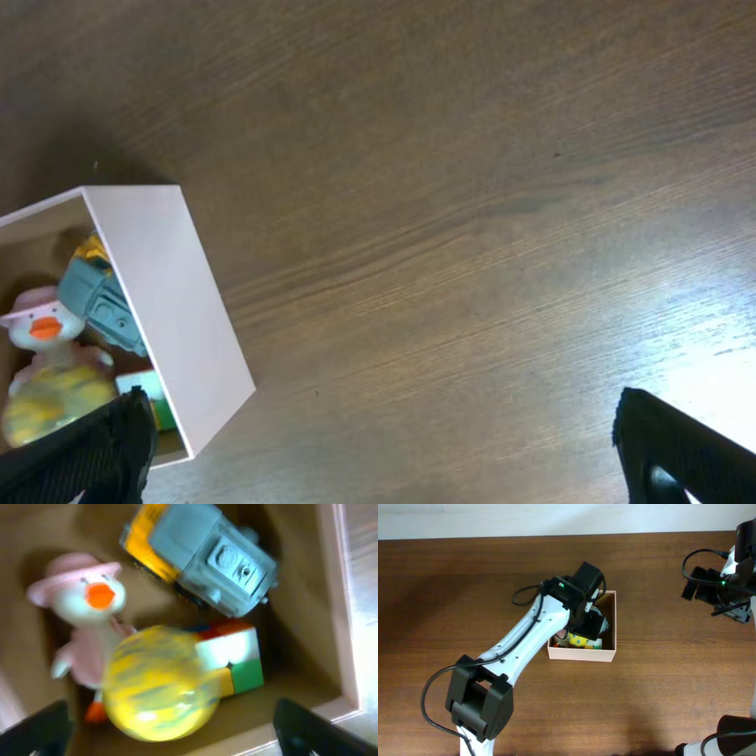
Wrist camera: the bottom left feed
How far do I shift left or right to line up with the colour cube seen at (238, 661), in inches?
Looks like 1.9 in right.
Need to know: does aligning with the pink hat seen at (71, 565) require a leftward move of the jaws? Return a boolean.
True
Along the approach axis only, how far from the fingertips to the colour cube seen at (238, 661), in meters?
Approximately 0.071 m.
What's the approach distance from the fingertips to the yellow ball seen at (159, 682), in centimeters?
Approximately 3.0 cm.
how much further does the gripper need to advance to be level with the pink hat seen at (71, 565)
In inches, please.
Around 3.4 in forward.
